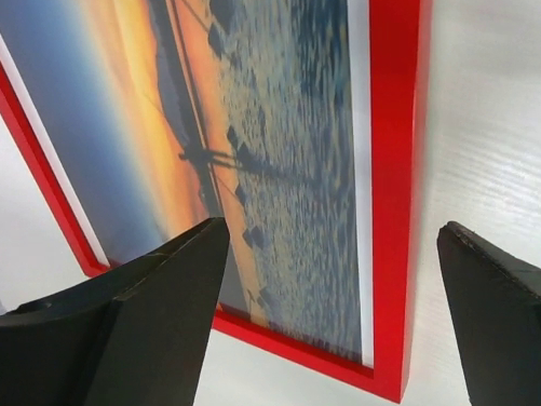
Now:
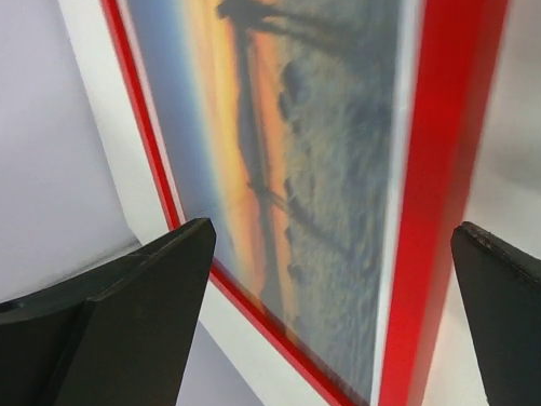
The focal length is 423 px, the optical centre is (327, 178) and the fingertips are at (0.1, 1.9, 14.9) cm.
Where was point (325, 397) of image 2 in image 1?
[305, 363]
